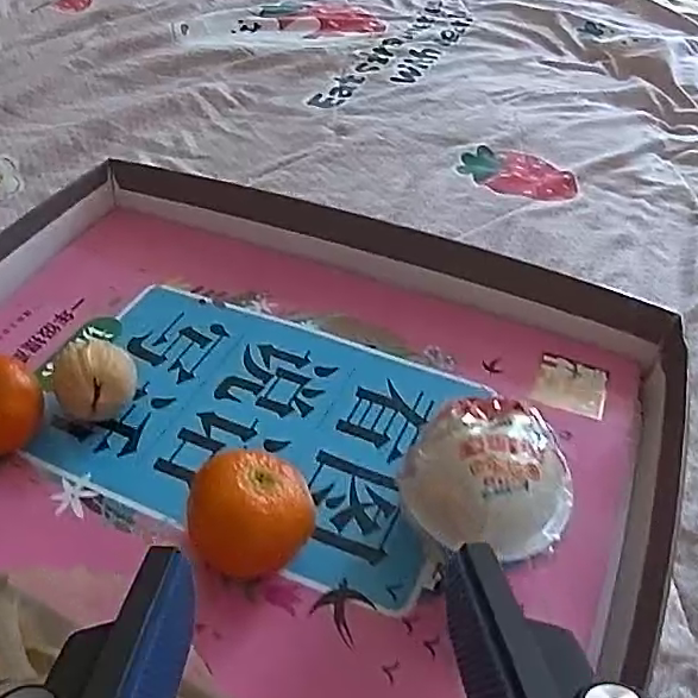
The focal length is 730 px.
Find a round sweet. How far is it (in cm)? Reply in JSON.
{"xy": [488, 476], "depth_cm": 19.7}
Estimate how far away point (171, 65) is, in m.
0.505
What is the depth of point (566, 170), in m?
0.439
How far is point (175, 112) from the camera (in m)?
0.457
